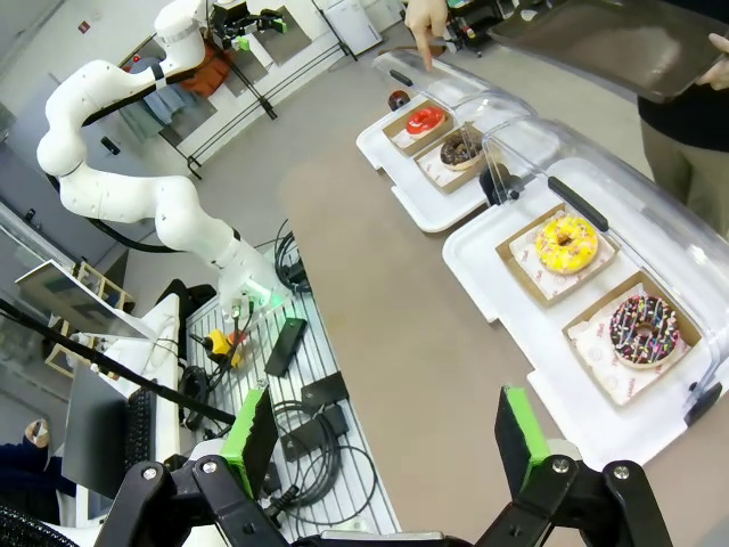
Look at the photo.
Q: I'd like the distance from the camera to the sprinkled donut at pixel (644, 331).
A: ~16.5 inches
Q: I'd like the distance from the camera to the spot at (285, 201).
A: ~42.0 inches
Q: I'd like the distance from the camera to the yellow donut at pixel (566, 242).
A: ~21.8 inches
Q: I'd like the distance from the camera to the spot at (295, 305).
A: ~41.1 inches
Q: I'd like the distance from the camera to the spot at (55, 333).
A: ~20.8 inches
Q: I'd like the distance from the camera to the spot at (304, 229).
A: ~37.5 inches
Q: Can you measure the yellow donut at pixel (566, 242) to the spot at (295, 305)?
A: ~27.1 inches
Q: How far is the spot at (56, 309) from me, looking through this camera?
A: ~42.2 inches
